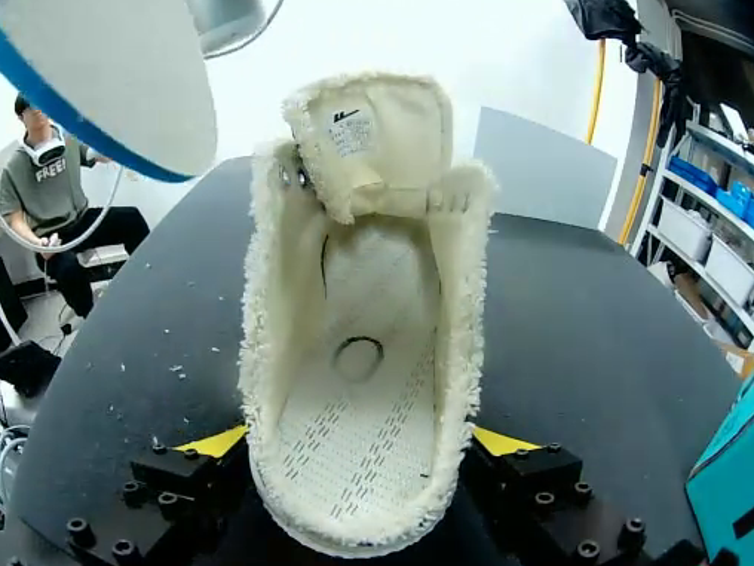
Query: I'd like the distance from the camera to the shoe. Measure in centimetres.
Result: 12.8 cm
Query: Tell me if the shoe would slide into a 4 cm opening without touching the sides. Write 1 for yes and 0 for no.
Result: 0
